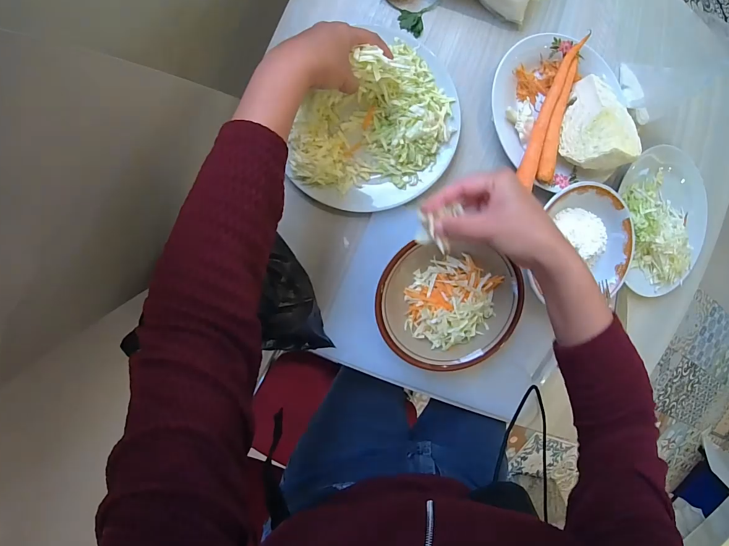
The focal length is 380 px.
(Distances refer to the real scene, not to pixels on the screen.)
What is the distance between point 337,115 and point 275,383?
0.690 m

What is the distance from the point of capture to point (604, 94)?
0.364 metres

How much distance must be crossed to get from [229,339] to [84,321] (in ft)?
0.689

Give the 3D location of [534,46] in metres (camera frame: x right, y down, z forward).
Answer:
(0.219, -0.273, 0.376)

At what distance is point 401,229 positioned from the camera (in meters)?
0.476

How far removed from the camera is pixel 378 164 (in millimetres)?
439

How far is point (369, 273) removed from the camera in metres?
0.495

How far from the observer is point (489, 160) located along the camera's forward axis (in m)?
0.446

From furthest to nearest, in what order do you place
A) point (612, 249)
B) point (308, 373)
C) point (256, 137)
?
point (308, 373), point (612, 249), point (256, 137)

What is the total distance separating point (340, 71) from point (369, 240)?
0.751ft

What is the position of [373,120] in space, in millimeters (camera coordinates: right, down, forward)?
(14, -179, 422)

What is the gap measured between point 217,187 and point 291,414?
0.733 meters

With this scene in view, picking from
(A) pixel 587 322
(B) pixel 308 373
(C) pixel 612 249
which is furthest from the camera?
(B) pixel 308 373

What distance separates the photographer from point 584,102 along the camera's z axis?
379 millimetres

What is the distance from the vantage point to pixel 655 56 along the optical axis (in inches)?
15.26

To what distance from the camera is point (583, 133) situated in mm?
378

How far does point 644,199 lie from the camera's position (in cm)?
42.0

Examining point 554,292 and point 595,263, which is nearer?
point 554,292

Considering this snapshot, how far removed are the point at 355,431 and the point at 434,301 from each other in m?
0.242

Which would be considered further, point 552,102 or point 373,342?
point 373,342

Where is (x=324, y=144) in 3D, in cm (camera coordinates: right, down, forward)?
(-4.5, -14.8, 41.8)

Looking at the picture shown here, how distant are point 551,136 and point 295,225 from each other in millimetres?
341

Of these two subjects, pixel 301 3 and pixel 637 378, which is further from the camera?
pixel 301 3
